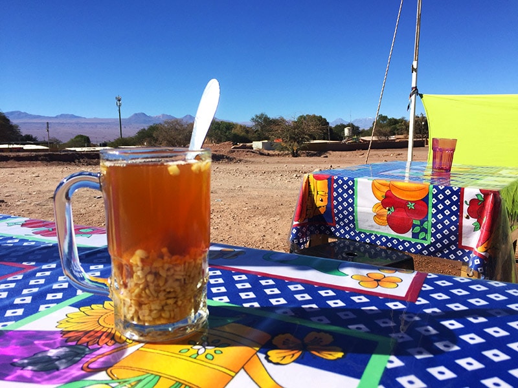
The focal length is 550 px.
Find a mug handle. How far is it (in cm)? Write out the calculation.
Pixel: (70, 235)
Edges: (69, 175), (82, 290)
Size in the image = √((82 - 69)² + (290 - 175)²) = 116 px
Physical size ≈ 9.5 cm
Distance = focal length · physical size / size in the image = 550 · 9.5 / 116 = 45.0 cm
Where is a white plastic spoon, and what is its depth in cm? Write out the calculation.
Pixel: (204, 114)
Edges: (193, 149), (215, 79)
Size in the image = √((215 - 193)² + (149 - 79)²) = 73 px
Physical size ≈ 6.1 cm
Distance = focal length · physical size / size in the image = 550 · 6.1 / 73 = 46.0 cm
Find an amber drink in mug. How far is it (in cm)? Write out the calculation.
Pixel: (147, 238)
Edges: (137, 148), (159, 339)
Size in the image = √((159 - 137)² + (339 - 148)²) = 192 px
Physical size ≈ 15.2 cm
Distance = focal length · physical size / size in the image = 550 · 15.2 / 192 = 43.5 cm
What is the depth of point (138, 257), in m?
0.433
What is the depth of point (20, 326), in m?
0.466
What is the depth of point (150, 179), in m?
0.428
